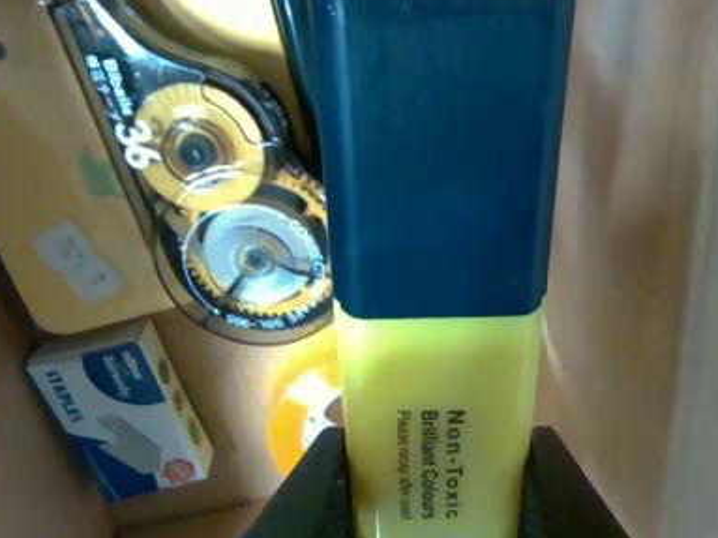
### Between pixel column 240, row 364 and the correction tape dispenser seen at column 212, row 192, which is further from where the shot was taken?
Pixel column 240, row 364 is further.

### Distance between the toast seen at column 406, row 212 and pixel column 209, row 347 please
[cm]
I can't find the toast in this picture.

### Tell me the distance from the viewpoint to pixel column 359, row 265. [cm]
Roughly 6.6 cm.

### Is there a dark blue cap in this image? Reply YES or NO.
YES

